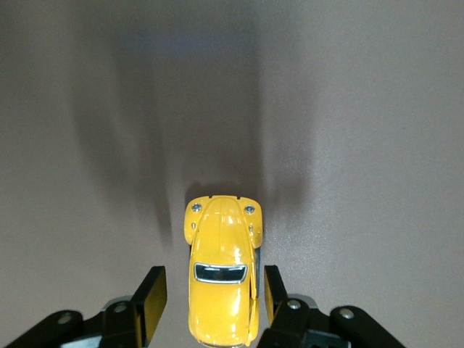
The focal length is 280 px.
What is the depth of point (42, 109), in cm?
16.8
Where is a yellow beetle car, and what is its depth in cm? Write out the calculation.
Pixel: (222, 225)
Edge pixels: (189, 271), (258, 271)
Size in the image = 258 - 189 = 69 px
Real size ≈ 3.6 cm
Distance from the camera = focal length * real size / size in the image = 280 * 3.6 / 69 = 14.6 cm
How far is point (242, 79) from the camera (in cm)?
15.7
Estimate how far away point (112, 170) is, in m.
0.175
